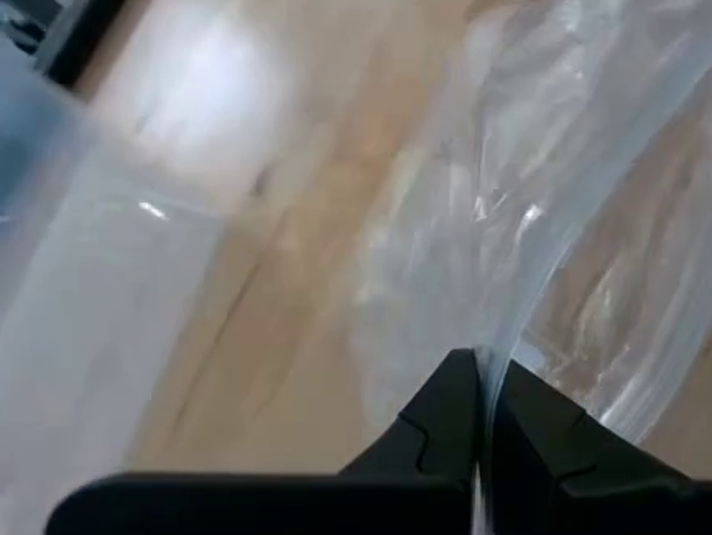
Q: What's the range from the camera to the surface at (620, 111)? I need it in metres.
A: I'd say 0.220 m.
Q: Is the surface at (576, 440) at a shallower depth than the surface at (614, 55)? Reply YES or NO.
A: YES
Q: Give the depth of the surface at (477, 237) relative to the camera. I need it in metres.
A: 0.232 m, roughly.
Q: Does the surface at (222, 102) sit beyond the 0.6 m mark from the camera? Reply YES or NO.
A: NO
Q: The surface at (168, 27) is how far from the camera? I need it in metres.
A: It's about 0.386 m away.
